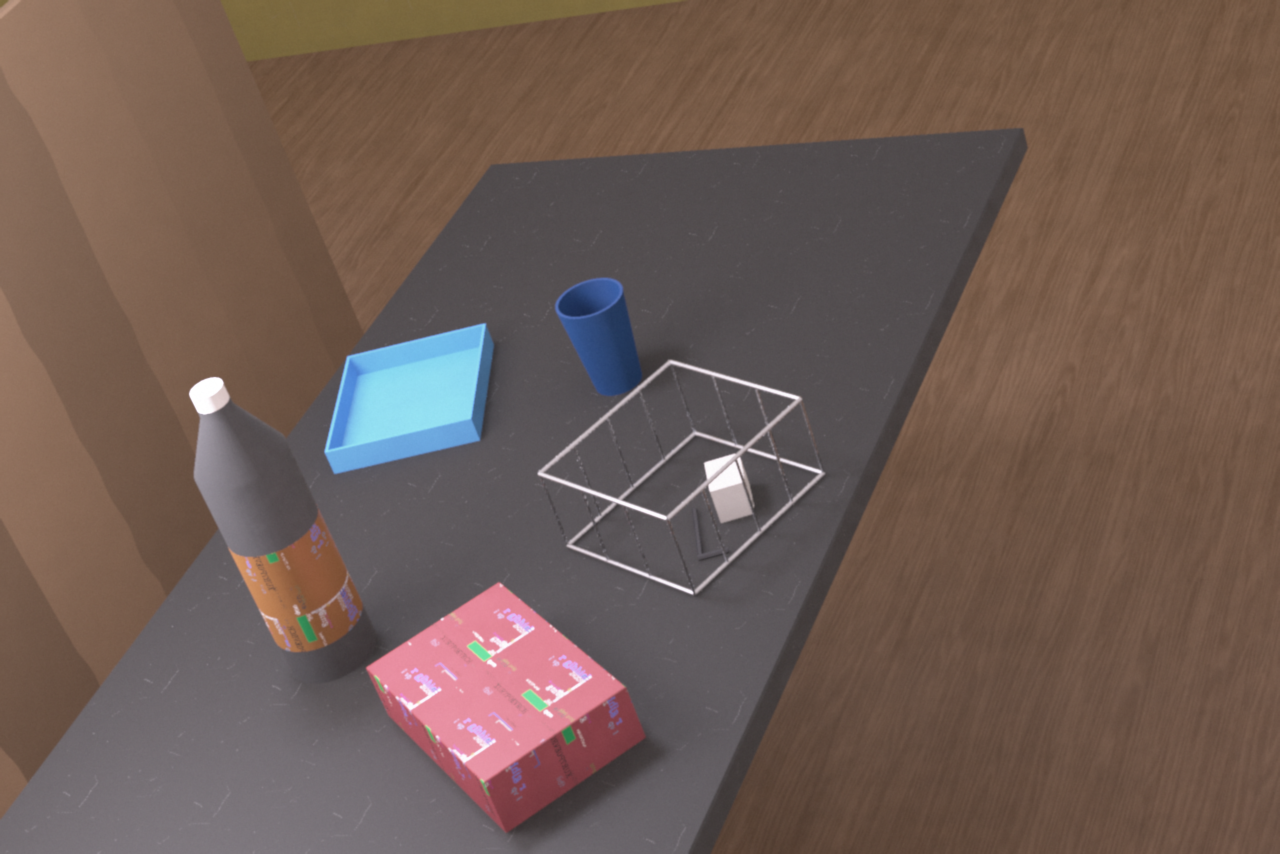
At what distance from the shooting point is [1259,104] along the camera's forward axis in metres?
3.95

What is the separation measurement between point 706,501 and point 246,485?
407 mm

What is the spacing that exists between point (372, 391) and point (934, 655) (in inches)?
35.84

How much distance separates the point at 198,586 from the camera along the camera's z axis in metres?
2.37

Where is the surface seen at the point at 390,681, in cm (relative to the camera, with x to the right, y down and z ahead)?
(-21.8, 22.3, 204.6)

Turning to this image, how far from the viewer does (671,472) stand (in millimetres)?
2285

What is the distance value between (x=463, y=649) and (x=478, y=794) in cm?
15.5

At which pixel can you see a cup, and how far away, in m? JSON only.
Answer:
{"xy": [601, 334], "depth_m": 2.375}

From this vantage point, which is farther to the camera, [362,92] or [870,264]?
[362,92]

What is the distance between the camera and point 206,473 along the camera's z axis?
2.06 meters

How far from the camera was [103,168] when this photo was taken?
108.32 inches

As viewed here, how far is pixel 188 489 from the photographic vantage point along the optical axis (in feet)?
9.47

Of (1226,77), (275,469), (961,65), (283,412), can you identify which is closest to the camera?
(275,469)

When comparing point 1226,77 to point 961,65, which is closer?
point 1226,77

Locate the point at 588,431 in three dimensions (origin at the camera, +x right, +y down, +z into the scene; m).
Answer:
(-0.049, 0.004, 2.214)

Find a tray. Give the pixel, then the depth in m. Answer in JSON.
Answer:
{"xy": [411, 399], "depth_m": 2.533}

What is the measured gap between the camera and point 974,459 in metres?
3.39

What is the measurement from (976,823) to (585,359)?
819mm

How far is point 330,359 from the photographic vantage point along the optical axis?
3163 mm
